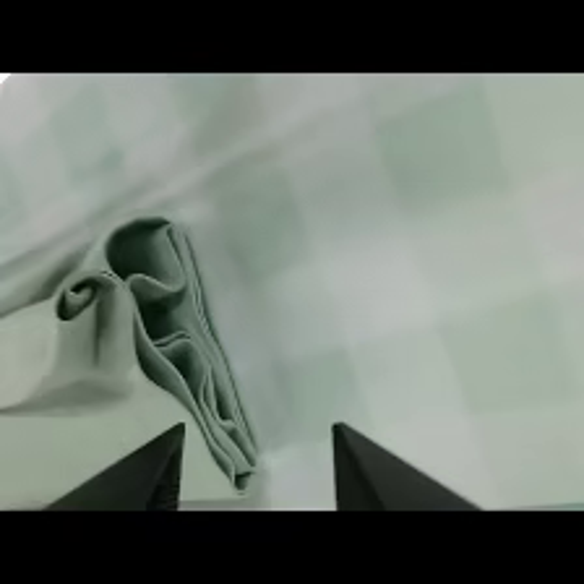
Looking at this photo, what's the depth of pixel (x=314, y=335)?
approx. 10.9 inches
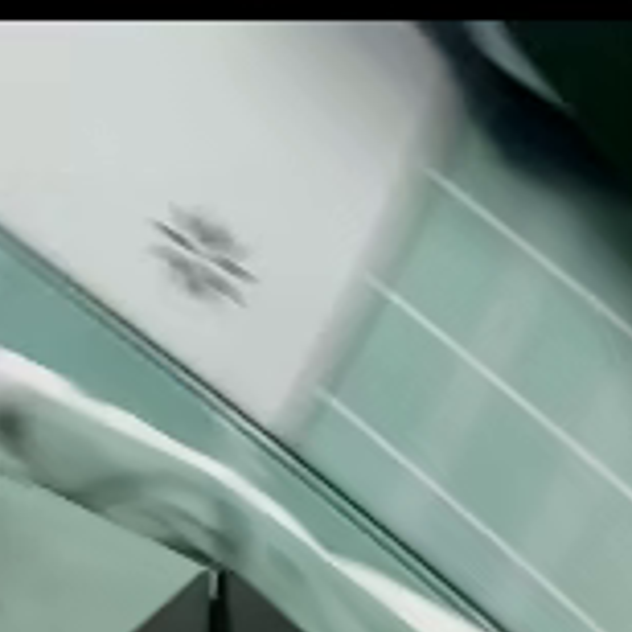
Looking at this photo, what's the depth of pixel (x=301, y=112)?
approx. 17.0 inches
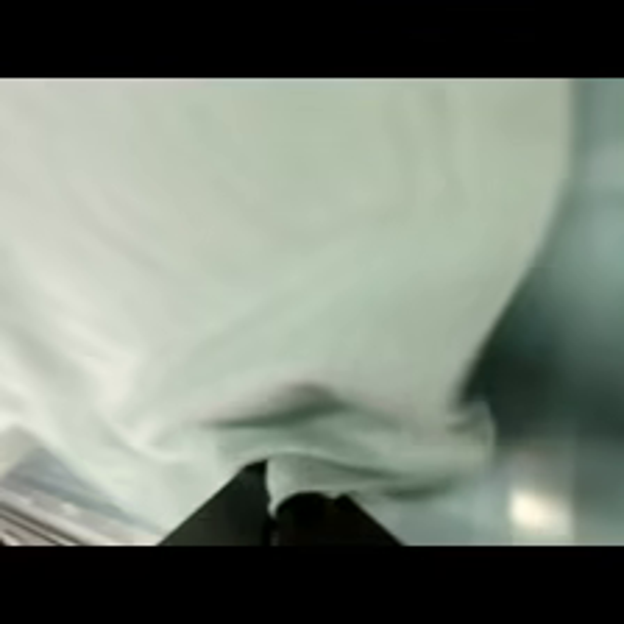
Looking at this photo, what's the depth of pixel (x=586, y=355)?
approx. 4.6 inches
